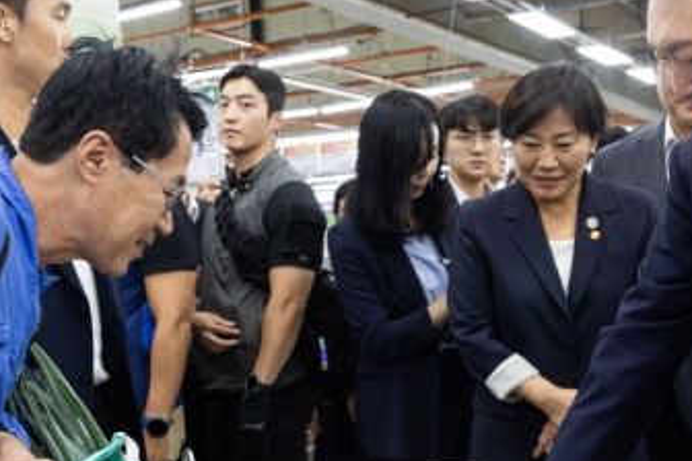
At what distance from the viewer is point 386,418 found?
2.94 meters

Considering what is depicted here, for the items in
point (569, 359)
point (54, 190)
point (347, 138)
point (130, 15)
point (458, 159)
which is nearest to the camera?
point (54, 190)

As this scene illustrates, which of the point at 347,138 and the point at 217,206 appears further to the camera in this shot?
the point at 347,138

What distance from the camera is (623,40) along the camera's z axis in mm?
14344

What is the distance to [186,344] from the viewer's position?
2909mm

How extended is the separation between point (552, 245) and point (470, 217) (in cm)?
22

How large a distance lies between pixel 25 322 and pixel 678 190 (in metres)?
1.02

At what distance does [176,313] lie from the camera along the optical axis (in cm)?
288

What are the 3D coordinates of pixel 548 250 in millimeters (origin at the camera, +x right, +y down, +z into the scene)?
(498, 51, 2559)

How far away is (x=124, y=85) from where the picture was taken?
1.64 m

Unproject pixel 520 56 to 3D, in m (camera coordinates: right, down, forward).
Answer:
(2.22, -2.20, 13.59)

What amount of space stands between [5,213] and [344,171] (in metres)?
11.7

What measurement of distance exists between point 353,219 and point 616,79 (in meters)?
14.2

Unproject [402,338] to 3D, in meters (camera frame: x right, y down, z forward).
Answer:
(0.16, 0.31, 2.92)

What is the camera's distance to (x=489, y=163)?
3736 mm

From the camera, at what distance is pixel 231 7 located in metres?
12.5

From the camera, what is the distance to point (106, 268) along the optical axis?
166 centimetres

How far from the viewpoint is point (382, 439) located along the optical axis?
9.60ft

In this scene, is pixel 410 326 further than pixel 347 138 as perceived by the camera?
No

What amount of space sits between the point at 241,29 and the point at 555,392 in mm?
11264

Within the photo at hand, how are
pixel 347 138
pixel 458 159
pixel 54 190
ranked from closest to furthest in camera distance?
pixel 54 190 < pixel 458 159 < pixel 347 138

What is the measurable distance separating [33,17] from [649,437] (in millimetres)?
1823

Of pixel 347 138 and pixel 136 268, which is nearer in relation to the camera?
pixel 136 268
